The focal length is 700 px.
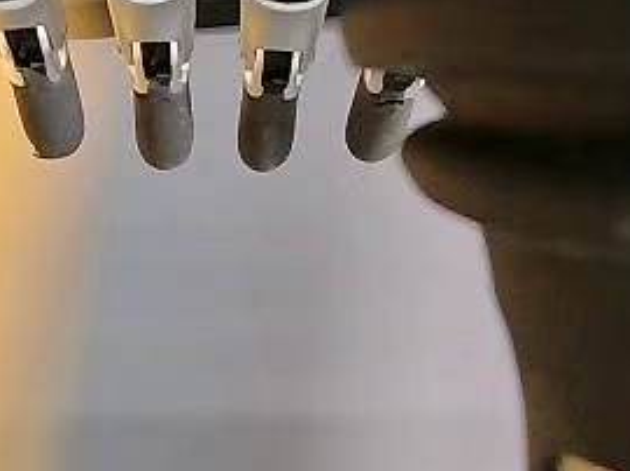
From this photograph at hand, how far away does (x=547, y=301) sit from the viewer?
0.071 m

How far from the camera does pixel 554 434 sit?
0.079 meters

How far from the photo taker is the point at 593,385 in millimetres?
71

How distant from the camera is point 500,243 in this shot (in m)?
0.070

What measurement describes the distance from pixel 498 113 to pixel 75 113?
0.409 ft

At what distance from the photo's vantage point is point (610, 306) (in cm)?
6.6

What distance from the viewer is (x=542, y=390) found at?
7.8 centimetres

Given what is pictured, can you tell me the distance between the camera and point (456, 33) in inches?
2.48

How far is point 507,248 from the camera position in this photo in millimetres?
69

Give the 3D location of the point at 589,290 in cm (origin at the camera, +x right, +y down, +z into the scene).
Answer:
(2.4, 0.5, 6.6)

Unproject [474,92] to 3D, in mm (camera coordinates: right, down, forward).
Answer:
(14, -12, 64)

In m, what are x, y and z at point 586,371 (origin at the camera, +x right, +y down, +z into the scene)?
(0.026, 0.013, 0.071)

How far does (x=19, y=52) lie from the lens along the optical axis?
13.4cm
